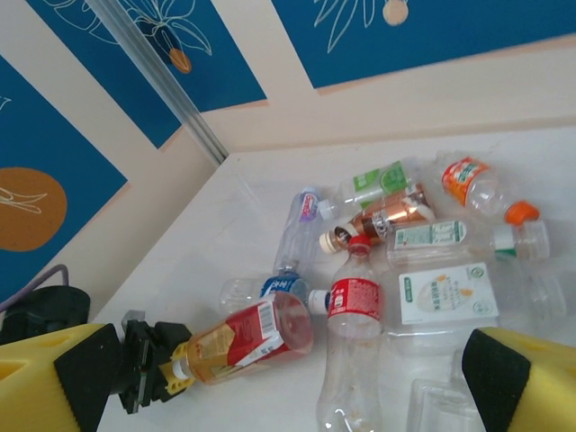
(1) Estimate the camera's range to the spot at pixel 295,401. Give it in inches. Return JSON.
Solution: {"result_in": 15.8}
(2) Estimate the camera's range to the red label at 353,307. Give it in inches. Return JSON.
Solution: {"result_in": 15.0}
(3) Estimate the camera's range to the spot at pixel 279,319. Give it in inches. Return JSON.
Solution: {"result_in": 14.0}
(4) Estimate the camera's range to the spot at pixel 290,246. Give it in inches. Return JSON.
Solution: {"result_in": 20.4}
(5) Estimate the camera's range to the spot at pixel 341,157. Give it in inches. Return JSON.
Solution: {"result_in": 27.3}
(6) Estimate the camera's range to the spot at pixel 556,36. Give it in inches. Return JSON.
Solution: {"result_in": 16.5}
